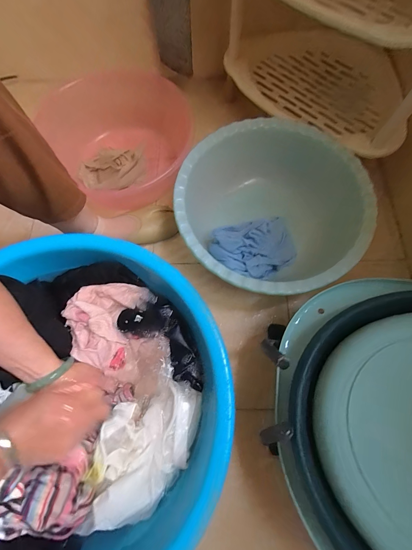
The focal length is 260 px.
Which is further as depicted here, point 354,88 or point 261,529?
point 354,88

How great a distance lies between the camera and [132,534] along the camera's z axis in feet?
1.169

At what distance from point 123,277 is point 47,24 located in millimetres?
720

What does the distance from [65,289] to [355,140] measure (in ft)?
2.178

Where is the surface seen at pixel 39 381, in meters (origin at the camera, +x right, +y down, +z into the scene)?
(-0.234, 0.148, 0.357)

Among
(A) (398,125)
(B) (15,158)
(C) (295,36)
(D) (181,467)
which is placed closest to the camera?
(B) (15,158)

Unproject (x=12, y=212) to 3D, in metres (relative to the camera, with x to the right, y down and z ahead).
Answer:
(-0.465, -0.151, 0.608)

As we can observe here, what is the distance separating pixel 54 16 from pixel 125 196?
482 mm

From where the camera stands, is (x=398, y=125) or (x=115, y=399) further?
(x=398, y=125)

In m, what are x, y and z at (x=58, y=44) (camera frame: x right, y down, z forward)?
(-0.395, -0.616, 0.673)

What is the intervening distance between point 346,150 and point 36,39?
0.833 meters

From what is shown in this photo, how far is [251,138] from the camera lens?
1.799ft

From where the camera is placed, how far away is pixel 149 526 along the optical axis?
353mm

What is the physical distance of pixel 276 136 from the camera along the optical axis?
0.545 metres

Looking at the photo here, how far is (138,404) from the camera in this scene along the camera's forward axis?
16.15 inches

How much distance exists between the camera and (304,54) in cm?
67.0

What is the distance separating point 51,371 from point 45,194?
0.814ft

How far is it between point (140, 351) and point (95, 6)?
80.8cm

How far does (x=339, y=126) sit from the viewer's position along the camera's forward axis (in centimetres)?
60.3

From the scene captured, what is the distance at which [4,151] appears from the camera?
0.922 feet

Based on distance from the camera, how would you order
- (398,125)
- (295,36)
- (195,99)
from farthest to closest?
(195,99) > (295,36) > (398,125)

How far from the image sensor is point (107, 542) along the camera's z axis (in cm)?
35.3
